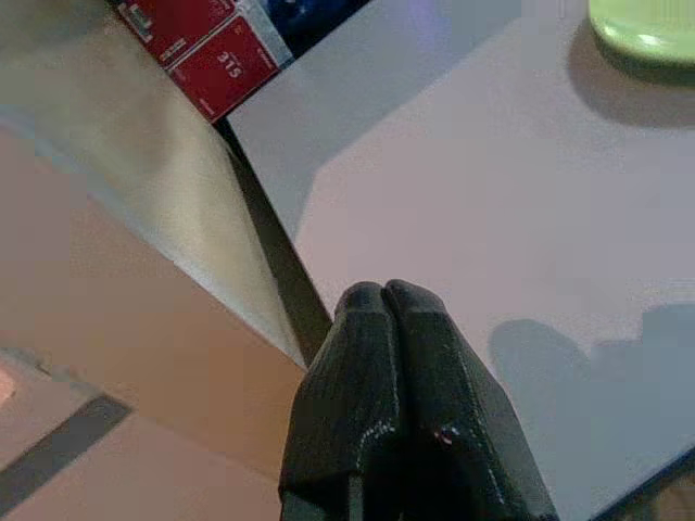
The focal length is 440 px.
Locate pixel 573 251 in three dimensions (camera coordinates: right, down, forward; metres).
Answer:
(0.110, -0.005, 0.222)

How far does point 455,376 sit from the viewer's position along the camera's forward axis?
0.214ft

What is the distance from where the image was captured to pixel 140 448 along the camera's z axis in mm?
298

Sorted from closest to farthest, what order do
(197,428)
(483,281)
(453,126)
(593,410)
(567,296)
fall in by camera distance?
(593,410) < (567,296) < (483,281) < (197,428) < (453,126)

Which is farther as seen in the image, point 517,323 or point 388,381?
point 517,323

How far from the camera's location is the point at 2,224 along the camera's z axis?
190mm

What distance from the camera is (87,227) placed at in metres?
0.205

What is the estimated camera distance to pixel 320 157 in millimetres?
446

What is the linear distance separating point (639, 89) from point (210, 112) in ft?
2.184

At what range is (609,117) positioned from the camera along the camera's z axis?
264 millimetres

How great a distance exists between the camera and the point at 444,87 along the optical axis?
0.398 meters

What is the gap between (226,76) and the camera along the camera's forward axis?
2.444 feet

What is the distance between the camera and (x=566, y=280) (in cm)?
21.4

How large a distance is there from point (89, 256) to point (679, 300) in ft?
0.858

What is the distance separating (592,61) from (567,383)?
0.236 metres

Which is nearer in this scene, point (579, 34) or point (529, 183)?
point (529, 183)

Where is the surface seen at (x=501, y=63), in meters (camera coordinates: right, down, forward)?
(0.124, -0.166, 0.370)

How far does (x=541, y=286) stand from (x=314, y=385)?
0.181 metres

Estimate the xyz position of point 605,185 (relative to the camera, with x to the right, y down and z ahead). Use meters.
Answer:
(0.134, -0.041, 0.236)

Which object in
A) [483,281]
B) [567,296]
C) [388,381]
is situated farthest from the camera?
[483,281]

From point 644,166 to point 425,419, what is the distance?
232 mm

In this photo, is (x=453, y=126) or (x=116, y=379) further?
(x=453, y=126)

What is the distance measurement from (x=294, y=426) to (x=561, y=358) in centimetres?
16.1
